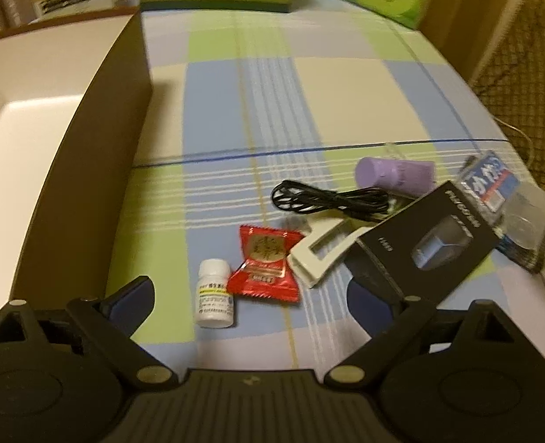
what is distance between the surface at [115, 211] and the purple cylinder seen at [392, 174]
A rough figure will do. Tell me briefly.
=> roughly 24 centimeters
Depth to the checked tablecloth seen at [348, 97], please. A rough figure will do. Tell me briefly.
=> I'd estimate 39 centimeters.
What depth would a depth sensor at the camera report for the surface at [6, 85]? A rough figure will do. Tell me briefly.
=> It's about 30 centimeters away.
